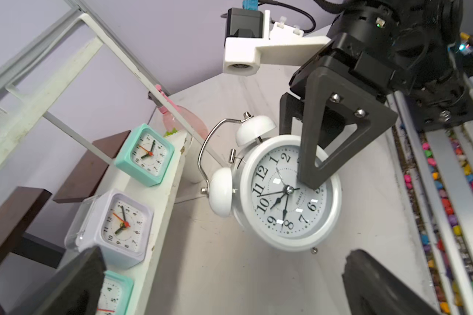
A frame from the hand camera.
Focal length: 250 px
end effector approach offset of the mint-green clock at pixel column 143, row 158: 21.5 centimetres
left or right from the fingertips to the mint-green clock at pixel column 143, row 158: Left
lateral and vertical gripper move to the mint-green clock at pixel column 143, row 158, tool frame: 11.3 centimetres to the left, 10.3 centimetres down
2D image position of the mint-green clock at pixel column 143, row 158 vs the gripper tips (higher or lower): Higher
